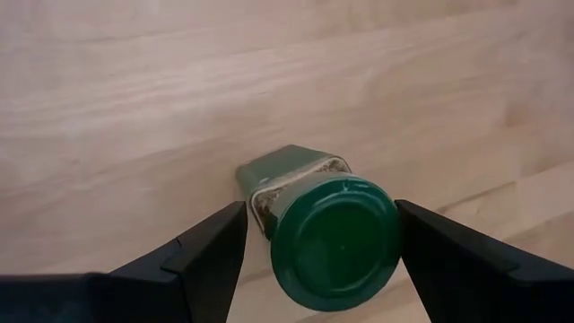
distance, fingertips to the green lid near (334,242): 2.3 centimetres
